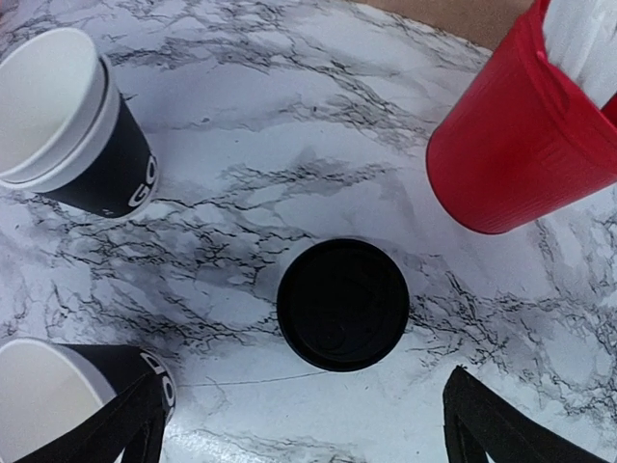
Q: Given a maximum jaw aperture of 2 in, is the black round lid too wide to be grasped between the jaws?
A: Yes.
Q: Toward the black round lid: must the red cup shift left or right in the frame?
A: Left.
Q: Is the black round lid supposed to come closer to the camera or go farther from the camera to get to the red cup?
A: Closer.
Q: Regarding the picture, is the black round lid down or up from the red cup?
A: Down.
